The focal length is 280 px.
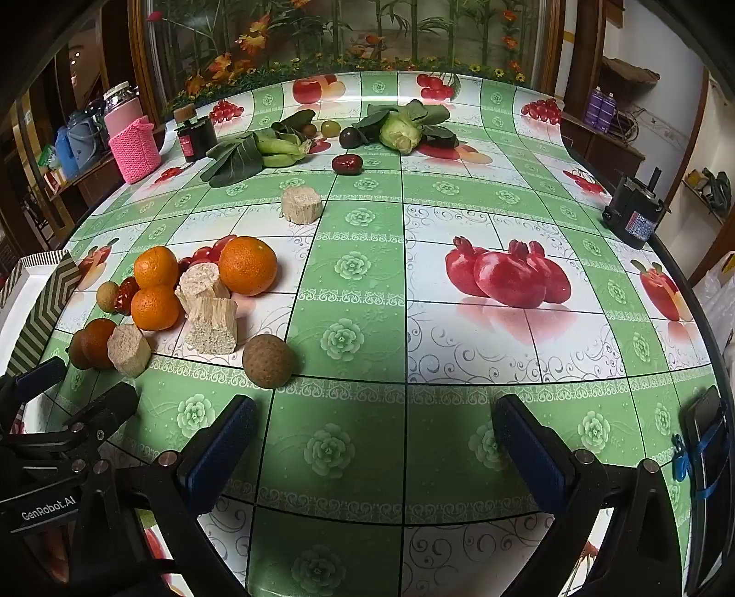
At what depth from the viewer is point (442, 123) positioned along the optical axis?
351 mm

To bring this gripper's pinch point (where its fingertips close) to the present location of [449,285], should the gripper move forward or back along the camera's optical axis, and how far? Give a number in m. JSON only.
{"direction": "forward", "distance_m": 0.025}

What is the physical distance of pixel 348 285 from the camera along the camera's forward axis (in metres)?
0.15

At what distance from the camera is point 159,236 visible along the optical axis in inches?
7.60

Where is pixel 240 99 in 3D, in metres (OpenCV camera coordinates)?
(-0.243, -0.391, 0.354)

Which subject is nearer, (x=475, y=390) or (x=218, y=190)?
(x=475, y=390)

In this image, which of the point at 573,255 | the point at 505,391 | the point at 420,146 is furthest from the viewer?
the point at 420,146

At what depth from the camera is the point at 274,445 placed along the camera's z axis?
0.337 feet

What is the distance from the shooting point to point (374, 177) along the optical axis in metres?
0.23

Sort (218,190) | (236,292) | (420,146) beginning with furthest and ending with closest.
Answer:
(420,146)
(218,190)
(236,292)

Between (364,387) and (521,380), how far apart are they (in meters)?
0.07

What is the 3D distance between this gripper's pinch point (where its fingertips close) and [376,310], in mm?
42

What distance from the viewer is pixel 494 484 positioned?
0.09m

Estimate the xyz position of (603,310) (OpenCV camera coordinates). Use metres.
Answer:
(0.153, -0.004, 0.144)

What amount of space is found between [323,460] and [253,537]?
0.05m

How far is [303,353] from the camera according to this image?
128mm

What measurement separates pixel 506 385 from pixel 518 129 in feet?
1.45

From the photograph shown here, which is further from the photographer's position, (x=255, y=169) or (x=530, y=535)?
(x=255, y=169)

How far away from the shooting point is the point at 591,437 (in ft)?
0.32

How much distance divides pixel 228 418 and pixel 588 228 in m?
0.30

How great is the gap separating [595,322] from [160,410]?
0.25 meters

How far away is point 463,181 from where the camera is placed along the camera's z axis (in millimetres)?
230

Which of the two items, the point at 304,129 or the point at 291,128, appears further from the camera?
the point at 304,129

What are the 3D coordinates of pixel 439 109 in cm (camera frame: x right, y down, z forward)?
(7.9, -25.3, 27.1)

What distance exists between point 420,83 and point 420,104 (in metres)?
0.12

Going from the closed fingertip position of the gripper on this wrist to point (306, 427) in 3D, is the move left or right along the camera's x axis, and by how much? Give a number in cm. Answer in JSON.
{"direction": "left", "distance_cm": 2.9}

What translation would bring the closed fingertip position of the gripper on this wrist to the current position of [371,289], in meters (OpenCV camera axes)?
(-0.003, -0.051, 0.022)
